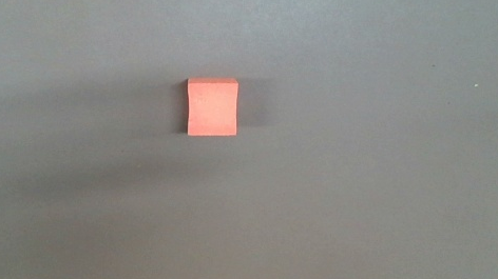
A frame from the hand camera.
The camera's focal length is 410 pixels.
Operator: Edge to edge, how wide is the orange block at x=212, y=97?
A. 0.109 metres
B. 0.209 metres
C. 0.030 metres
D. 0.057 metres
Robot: D. 0.057 metres
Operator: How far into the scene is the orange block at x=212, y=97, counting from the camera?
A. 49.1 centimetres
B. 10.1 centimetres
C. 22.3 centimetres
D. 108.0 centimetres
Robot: A. 49.1 centimetres
